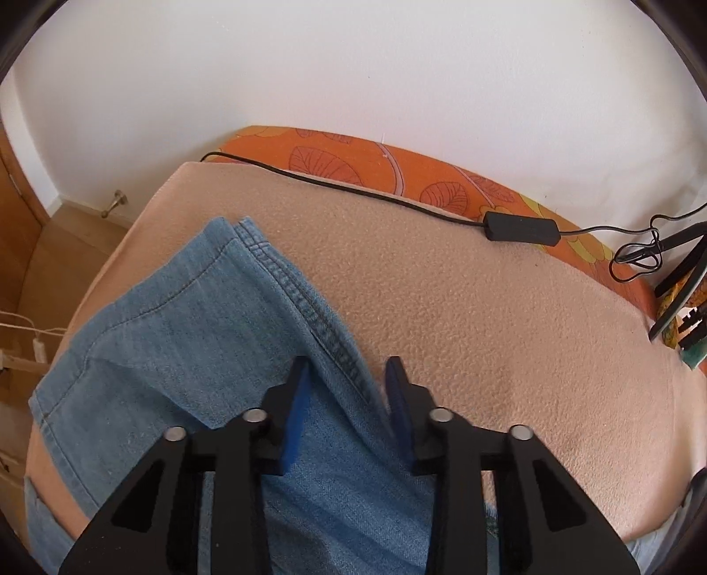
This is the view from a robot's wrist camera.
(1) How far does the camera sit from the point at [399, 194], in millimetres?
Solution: 207
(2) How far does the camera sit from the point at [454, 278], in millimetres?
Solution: 172
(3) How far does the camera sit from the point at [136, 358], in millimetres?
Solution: 110
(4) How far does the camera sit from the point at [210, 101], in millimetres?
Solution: 239
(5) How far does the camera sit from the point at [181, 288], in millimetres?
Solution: 135
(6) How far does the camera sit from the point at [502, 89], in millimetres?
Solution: 155
